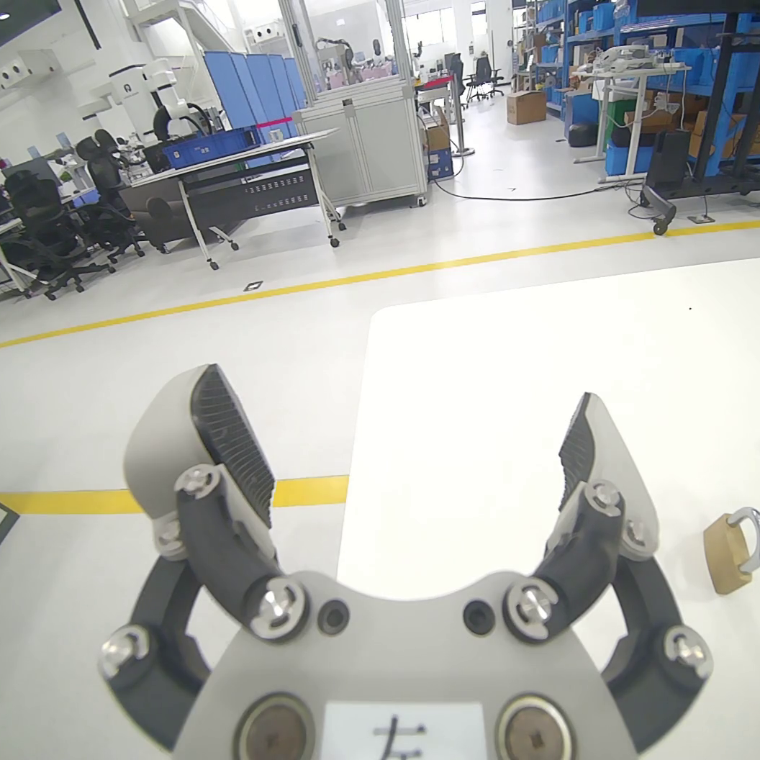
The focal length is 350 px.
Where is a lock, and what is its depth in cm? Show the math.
Position in the image: (735, 553)
Endpoints: (725, 514), (750, 580)
Size in pixels = √((750 - 725)² + (580 - 514)²) = 71 px
Actual size ≈ 4.3 cm
Depth = focal length × actual size / size in pixels = 350 × 4.3 / 71 = 21.2 cm
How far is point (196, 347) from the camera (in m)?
1.962
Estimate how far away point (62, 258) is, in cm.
319.4
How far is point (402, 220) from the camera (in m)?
2.803
